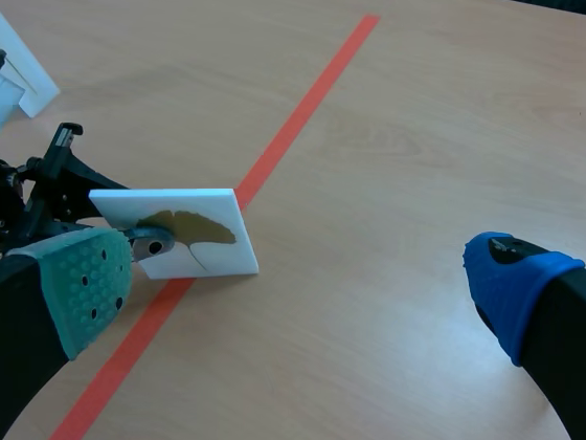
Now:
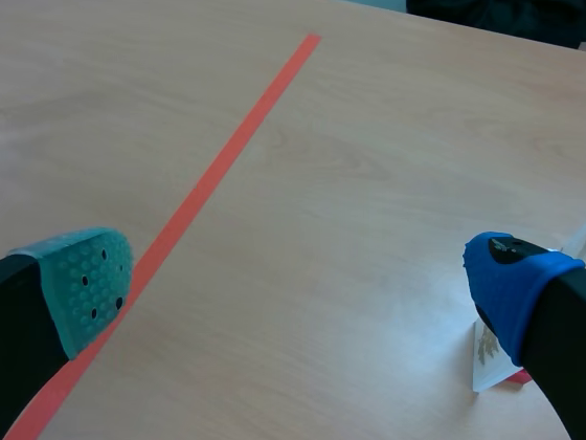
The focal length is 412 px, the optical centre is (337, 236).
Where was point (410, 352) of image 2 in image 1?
[475, 351]
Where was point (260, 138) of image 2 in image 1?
[316, 122]
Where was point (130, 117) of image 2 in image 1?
[186, 99]
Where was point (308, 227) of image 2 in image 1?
[366, 215]
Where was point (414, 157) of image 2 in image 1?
[479, 145]
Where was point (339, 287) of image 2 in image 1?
[399, 279]
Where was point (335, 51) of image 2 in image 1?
[394, 33]
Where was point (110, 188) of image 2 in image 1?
[167, 169]
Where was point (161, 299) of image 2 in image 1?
[217, 283]
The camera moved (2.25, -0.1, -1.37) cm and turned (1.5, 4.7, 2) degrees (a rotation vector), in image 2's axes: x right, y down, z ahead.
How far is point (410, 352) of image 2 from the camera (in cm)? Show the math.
Match in image 1: (475, 351)
Lens distortion: small
Corrected for the turn = (475, 351) rotated by (-1.5, -4.7, -2) degrees = (443, 356)
Parallax in x = 443 - 410 = 33 px
Pixels from centre = 443 - 337 = 106 px
Depth = (focal length × move right - pixels from centre × move ahead) / parallax = (412 × 2.25 - 106 × (-1.37)) / 33 = (927 - (-145.22)) / 33 = 1072.22 / 33 = 32.5 cm
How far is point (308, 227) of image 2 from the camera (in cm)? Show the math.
Match in image 1: (366, 215)
Lens distortion: small
Corrected for the turn = (366, 215) rotated by (-1.5, -4.7, -2) degrees = (332, 225)
Parallax in x = 332 - 308 = 24 px
Pixels from centre = 332 - 337 = -5 px
Depth = (focal length × move right - pixels from centre × move ahead) / parallax = (412 × 2.25 - (-5) × (-1.37)) / 24 = (927 - 6.85) / 24 = 920.15 / 24 = 38.3 cm
